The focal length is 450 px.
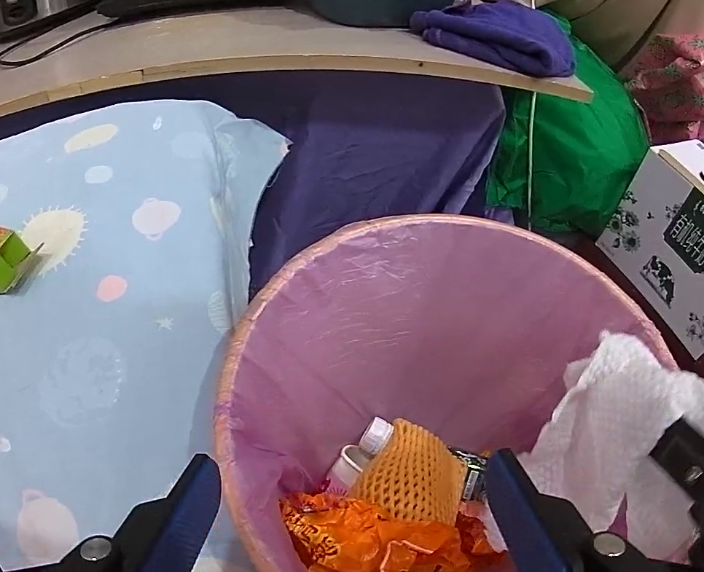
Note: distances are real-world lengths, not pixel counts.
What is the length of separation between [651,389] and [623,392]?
0.01 meters

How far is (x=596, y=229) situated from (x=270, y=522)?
0.71 meters

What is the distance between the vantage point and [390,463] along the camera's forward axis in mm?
252

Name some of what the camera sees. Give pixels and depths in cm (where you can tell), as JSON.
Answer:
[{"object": "orange foam net", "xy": [408, 468]}, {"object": "small bottle", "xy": [378, 433], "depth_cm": 27.9}, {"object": "blue patterned cloth", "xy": [58, 330], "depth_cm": 21.8}, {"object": "orange wrapper", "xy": [372, 541], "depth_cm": 21.2}]

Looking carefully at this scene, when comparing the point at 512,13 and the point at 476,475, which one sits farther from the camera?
the point at 512,13

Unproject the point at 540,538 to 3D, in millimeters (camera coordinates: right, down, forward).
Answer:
(38, 49, 73)

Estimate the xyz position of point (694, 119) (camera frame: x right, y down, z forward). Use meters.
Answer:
(0.708, -0.374, 0.687)

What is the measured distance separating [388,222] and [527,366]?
14.1cm

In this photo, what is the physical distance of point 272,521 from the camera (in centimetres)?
16.3

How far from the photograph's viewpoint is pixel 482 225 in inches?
10.36

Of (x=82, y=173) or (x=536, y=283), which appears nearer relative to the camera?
(x=536, y=283)

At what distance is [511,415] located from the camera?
0.31 m

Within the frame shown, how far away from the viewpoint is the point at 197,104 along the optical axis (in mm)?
396

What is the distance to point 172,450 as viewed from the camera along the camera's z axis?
0.611ft

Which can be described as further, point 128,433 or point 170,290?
point 170,290

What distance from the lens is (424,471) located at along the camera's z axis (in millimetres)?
250

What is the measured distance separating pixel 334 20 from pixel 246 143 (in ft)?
0.67

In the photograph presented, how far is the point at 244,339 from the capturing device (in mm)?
196
